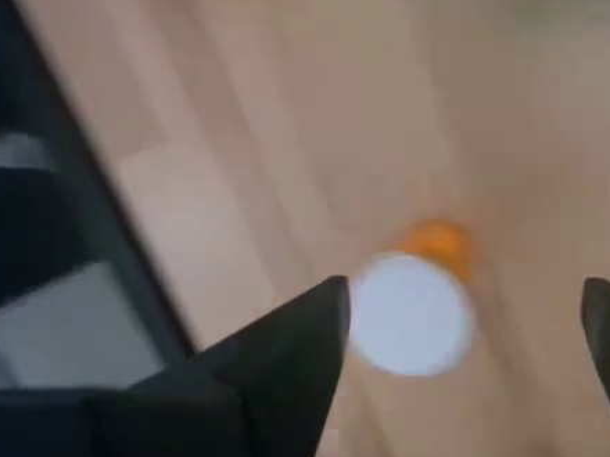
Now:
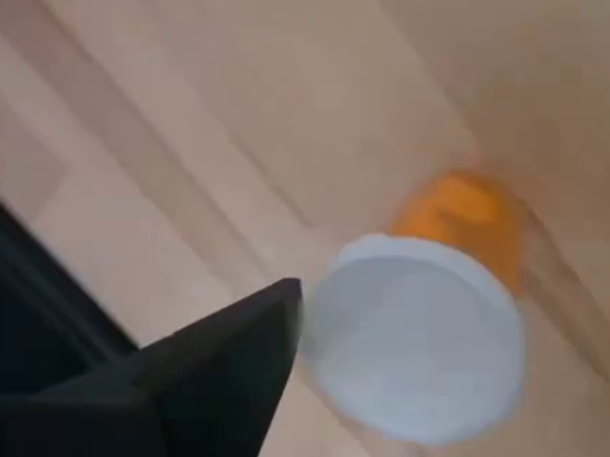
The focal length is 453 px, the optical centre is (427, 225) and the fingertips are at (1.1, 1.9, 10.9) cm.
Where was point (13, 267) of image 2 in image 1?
[68, 180]
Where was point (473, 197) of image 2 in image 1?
[450, 239]
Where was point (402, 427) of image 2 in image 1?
[394, 364]
